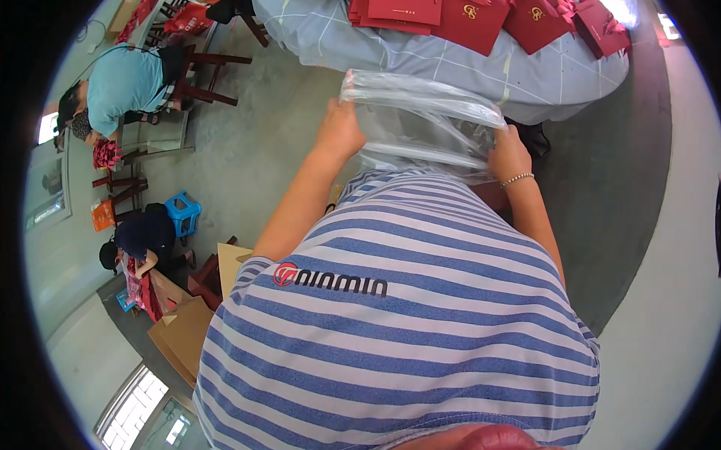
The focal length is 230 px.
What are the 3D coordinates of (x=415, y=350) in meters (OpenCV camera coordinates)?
(0.030, 0.073, 0.118)

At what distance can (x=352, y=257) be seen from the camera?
0.520 feet

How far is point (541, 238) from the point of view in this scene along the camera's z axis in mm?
278

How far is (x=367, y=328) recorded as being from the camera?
5.04 inches

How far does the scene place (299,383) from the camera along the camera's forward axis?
0.10 metres

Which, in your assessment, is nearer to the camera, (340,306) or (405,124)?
(340,306)

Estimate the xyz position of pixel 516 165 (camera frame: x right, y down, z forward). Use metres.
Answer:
(0.244, -0.096, 0.298)

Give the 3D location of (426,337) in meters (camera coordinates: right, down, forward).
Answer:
(0.039, 0.068, 0.125)

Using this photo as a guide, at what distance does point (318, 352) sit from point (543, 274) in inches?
7.55

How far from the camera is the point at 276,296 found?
0.462ft

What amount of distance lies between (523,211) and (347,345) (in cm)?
31.8

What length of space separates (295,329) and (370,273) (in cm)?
6.0

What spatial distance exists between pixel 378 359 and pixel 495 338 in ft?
0.25

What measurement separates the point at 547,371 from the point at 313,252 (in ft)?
0.63

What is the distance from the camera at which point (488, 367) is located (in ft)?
0.33

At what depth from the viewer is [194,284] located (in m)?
1.13

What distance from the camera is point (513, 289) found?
0.483 ft

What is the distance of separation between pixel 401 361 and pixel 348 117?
1.112ft

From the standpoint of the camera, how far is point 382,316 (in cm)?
13.3
